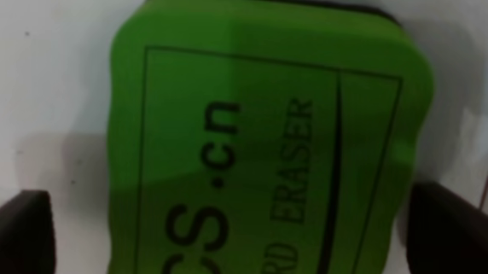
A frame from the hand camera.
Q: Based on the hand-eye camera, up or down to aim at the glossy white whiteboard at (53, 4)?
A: up
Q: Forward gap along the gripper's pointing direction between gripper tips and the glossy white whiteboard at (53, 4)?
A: 2.1 centimetres
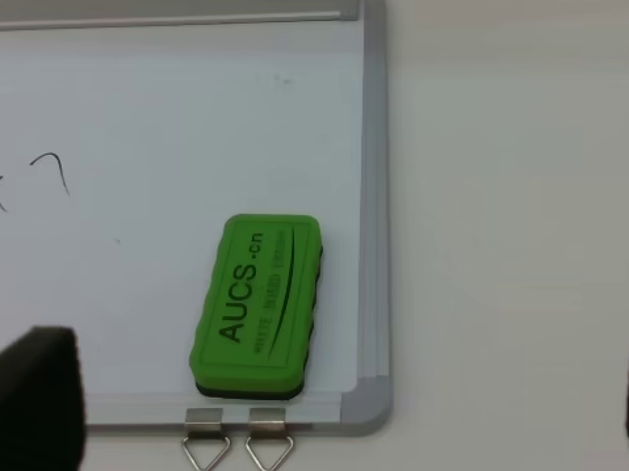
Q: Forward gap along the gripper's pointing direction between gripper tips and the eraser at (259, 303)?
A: 26.3 centimetres
